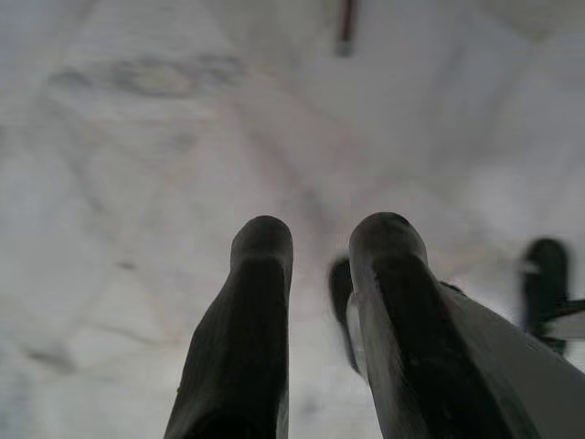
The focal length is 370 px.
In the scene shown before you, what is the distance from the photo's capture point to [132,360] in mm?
666

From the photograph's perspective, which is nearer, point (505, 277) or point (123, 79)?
point (505, 277)

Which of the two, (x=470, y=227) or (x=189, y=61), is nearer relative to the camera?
(x=470, y=227)

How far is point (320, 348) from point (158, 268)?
0.31 meters

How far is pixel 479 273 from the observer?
1.931 feet

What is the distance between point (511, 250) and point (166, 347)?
1.980ft

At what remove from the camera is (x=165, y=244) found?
0.65m

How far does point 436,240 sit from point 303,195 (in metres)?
0.23

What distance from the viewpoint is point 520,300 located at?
582 millimetres

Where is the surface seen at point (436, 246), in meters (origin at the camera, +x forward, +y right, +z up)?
(0.596, 0.226, -0.044)

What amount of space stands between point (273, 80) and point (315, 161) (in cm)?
15.4

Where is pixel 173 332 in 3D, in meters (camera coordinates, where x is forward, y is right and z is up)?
(0.653, -0.218, -0.201)

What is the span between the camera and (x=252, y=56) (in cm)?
62.7

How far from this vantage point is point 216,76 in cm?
63.6

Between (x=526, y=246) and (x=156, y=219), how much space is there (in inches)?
24.24

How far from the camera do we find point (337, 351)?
2.009ft

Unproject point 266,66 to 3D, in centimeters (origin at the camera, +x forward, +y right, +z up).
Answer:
(62.4, -5.0, 25.8)

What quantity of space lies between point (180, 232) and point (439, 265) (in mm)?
439

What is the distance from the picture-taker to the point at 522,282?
1.907 ft

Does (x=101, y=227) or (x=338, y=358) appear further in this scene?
(x=101, y=227)

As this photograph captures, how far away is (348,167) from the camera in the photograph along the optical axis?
61.1cm
